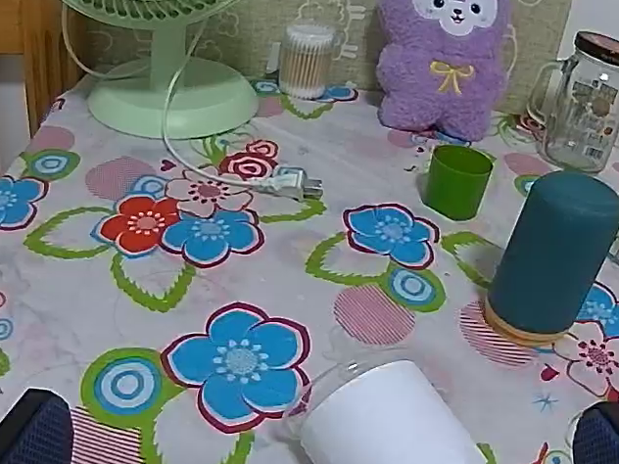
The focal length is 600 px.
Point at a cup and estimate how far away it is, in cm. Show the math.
Pixel: (457, 174)
Edge pixels: (427, 175), (485, 189)
Size in pixels = √((485 − 427)² + (189 − 175)²) = 60 px
Physical size ≈ 4.9 cm
Depth = focal length × physical size ÷ size in pixels = 600 × 4.9 ÷ 60 = 49.0 cm
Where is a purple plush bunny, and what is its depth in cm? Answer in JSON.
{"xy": [447, 2], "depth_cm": 57.1}
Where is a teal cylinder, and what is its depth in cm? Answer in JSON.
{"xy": [571, 214], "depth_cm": 32.9}
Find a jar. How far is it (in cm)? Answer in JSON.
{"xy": [588, 109], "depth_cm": 57.0}
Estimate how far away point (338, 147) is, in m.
0.572
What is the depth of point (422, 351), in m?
0.365
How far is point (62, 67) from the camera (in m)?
0.629
